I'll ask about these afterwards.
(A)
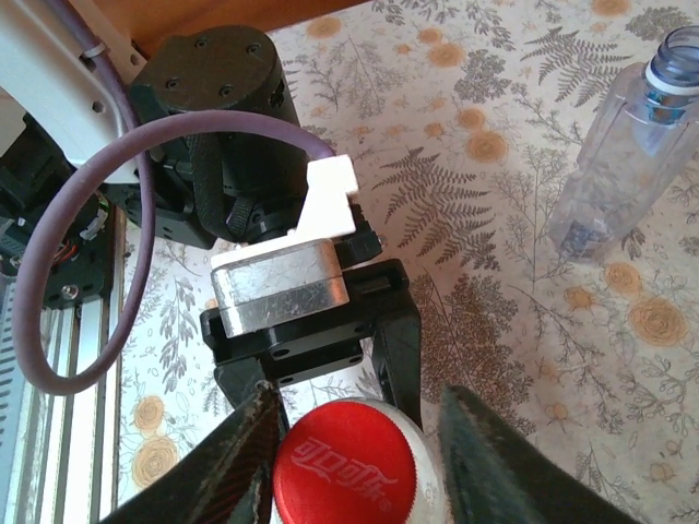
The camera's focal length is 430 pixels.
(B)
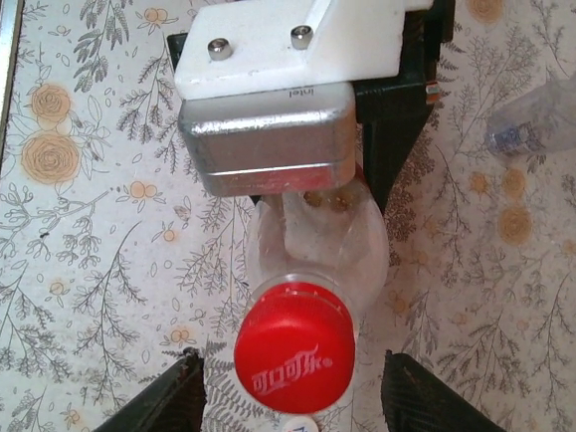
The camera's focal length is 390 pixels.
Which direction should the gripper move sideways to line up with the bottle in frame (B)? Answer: Right
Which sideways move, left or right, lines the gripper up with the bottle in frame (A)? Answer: Right
